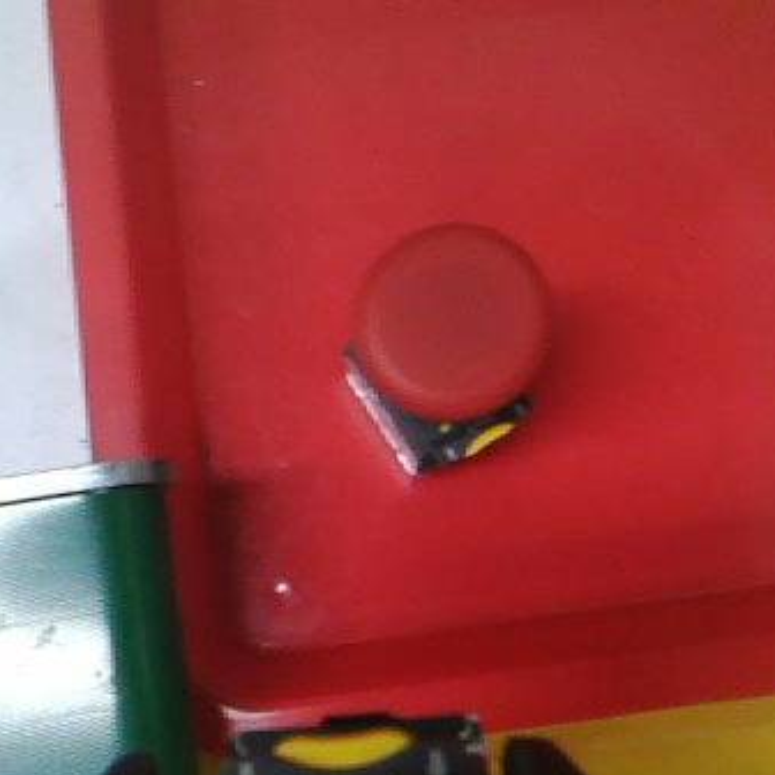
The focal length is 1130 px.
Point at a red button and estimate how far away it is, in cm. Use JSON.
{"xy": [450, 344], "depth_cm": 21.7}
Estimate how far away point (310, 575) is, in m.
0.286
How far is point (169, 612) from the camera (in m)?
0.230
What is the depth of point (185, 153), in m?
0.300
